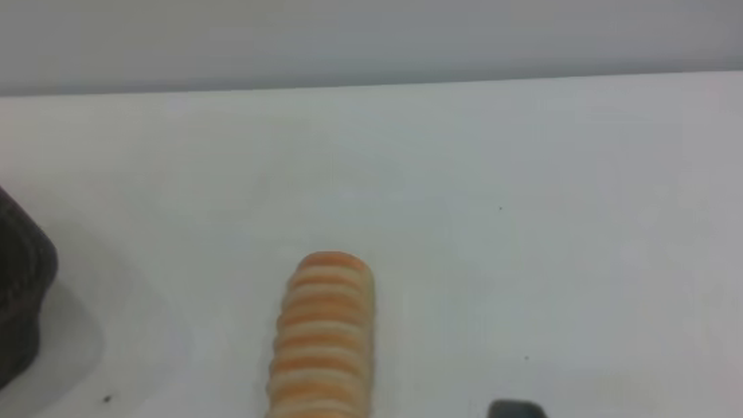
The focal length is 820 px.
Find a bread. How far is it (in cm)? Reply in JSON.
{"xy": [321, 368], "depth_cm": 48.9}
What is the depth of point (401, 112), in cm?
71.1
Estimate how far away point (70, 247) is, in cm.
63.2
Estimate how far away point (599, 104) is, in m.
0.694
